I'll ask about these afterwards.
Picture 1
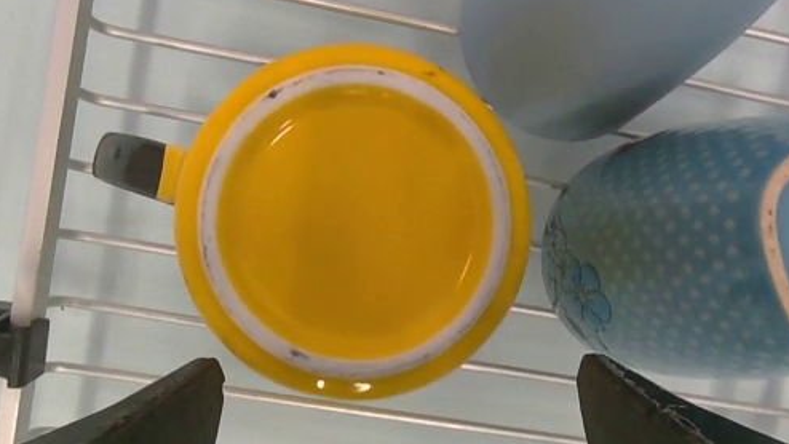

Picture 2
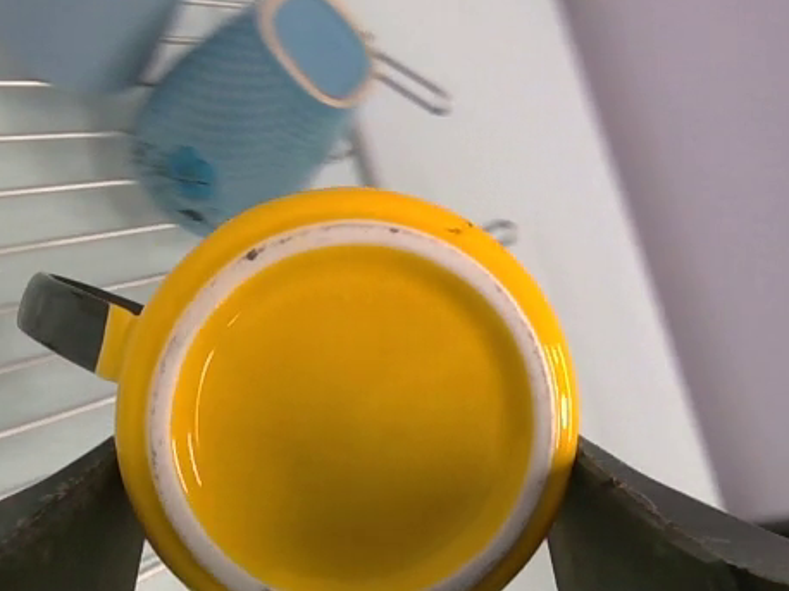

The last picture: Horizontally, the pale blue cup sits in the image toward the left.
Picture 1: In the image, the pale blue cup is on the right.
